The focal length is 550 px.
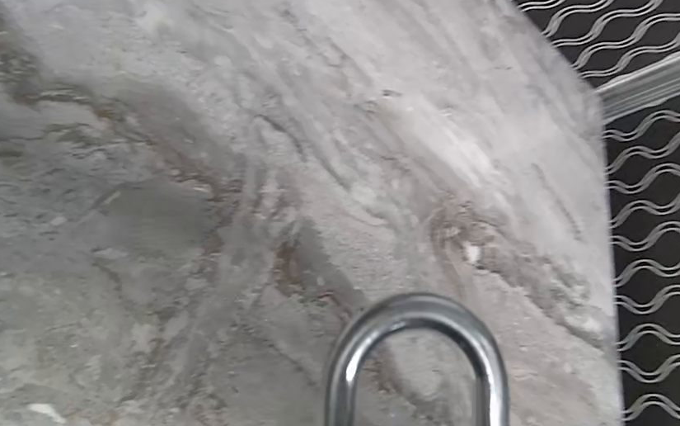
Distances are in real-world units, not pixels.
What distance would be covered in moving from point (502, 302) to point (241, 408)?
27.2 cm

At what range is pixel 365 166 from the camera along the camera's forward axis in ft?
1.36

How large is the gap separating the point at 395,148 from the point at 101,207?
0.22 meters

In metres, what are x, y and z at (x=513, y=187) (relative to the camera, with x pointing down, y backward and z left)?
(-0.024, -0.546, -0.180)

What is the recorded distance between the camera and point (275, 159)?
0.36 m

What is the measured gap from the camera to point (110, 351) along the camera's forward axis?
276 millimetres

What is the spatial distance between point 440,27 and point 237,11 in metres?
0.22

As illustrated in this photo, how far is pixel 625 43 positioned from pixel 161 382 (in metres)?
0.70

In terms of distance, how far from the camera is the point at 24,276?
0.26m

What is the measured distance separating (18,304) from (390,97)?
0.29m

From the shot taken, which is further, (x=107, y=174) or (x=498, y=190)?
(x=498, y=190)

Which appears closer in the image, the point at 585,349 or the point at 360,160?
the point at 360,160

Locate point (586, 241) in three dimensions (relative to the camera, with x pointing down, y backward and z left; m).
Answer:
(0.032, -0.631, -0.299)

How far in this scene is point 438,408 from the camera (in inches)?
16.04

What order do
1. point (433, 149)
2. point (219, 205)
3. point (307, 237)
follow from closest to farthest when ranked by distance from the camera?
point (219, 205)
point (307, 237)
point (433, 149)

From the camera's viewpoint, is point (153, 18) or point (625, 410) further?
point (625, 410)

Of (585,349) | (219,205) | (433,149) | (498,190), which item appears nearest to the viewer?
(219,205)

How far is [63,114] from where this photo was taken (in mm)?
288

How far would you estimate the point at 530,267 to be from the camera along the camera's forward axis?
21.05 inches

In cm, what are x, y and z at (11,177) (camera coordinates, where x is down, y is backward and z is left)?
(-1.4, -26.8, 14.1)

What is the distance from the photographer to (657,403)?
61.6 centimetres

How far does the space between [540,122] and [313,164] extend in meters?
0.35

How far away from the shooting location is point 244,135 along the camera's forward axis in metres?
0.35
